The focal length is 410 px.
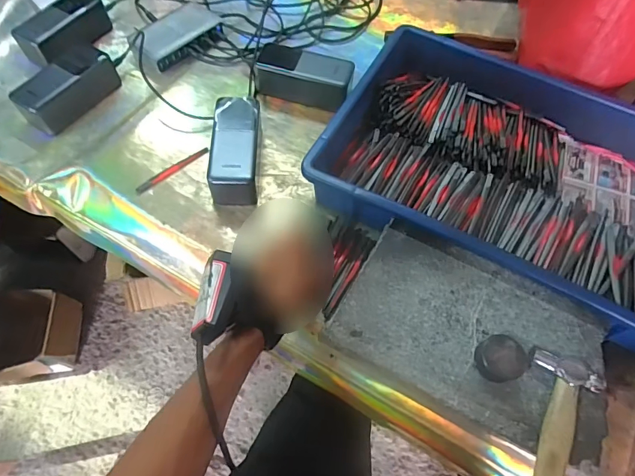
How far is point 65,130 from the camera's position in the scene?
1.840 ft

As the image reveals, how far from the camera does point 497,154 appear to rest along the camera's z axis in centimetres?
50.2

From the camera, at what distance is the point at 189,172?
513 millimetres

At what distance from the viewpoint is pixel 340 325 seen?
0.386 meters

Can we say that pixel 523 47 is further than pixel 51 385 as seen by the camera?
No

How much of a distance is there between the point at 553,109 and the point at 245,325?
1.533 ft

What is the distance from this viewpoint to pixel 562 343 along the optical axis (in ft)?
1.255

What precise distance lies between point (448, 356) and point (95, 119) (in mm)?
541

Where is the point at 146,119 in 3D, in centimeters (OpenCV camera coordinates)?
(-23.4, -16.3, 57.0)

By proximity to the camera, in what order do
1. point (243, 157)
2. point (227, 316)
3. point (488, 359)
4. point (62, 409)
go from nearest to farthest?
point (227, 316), point (488, 359), point (243, 157), point (62, 409)

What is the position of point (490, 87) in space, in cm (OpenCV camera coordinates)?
(23.1, -20.1, 55.2)

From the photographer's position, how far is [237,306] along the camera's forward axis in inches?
12.49

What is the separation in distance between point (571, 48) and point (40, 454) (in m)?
1.139

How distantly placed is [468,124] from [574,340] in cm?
27.9

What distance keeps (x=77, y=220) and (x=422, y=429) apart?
1.533 feet

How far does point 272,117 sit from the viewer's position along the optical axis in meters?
0.568

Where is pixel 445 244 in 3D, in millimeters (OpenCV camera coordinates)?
(132, 6, 425)

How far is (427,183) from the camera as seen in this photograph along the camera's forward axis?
49.2 centimetres

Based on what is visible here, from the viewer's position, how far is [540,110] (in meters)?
0.530

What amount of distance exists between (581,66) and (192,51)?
525 mm

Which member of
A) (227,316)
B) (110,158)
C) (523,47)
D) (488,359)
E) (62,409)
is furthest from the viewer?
(62,409)

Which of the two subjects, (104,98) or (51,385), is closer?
(104,98)

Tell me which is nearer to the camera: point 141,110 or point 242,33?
point 141,110
